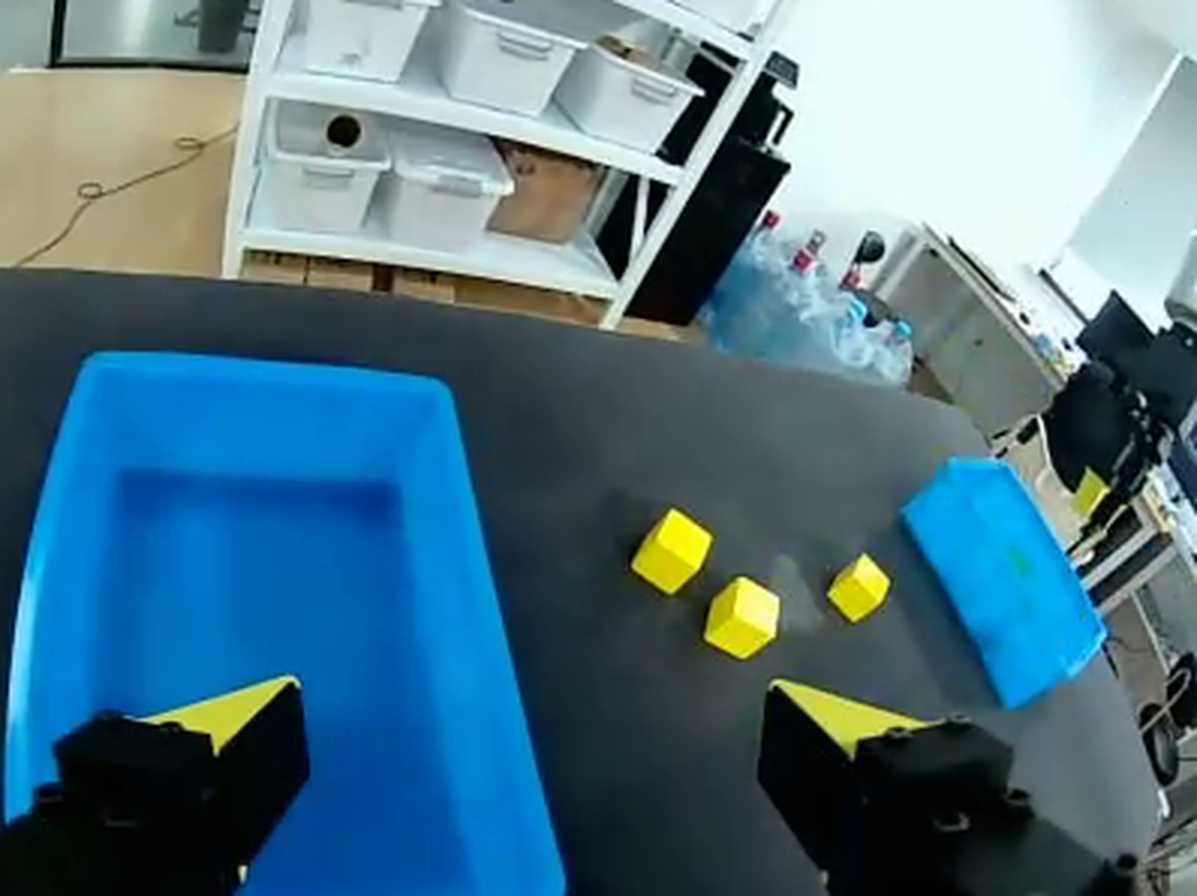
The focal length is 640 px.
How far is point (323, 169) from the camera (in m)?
1.305
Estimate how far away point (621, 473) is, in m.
0.408
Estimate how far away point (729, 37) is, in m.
1.220
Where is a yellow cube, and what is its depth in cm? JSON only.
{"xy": [672, 551], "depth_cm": 34.0}
